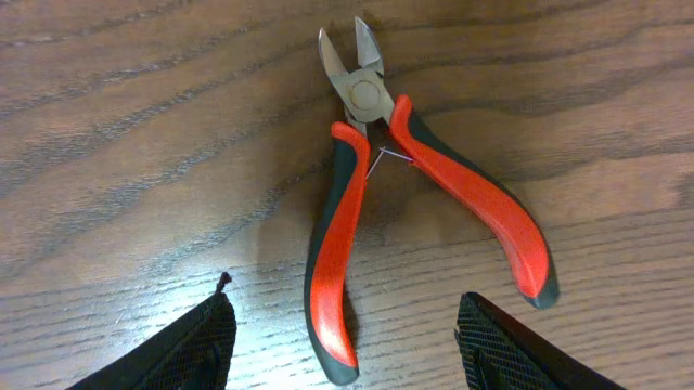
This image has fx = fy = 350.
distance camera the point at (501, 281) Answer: 0.12m, roughly.
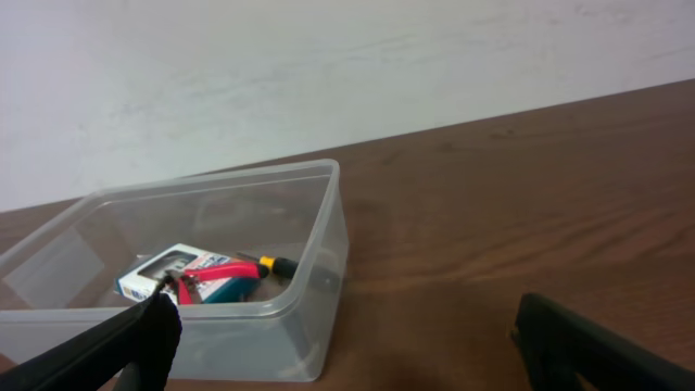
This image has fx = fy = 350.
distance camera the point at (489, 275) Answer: 0.31m, roughly.
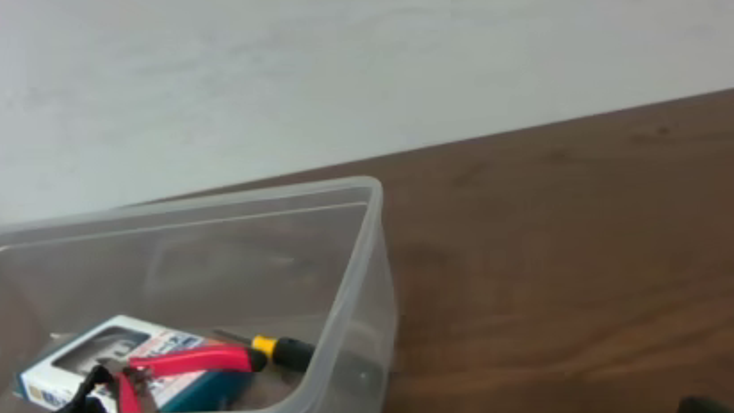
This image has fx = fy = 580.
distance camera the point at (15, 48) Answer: 0.60m, roughly.
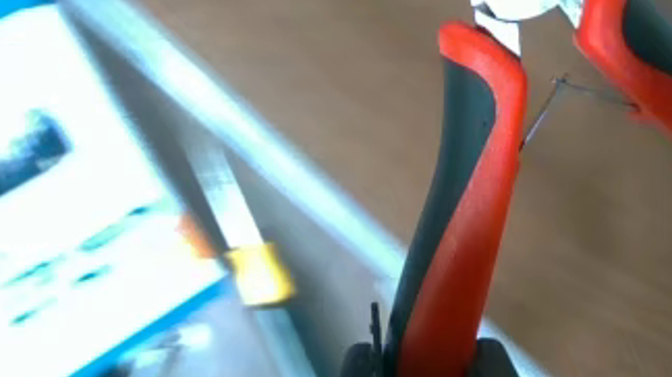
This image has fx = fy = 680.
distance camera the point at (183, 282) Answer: 0.26m, roughly.
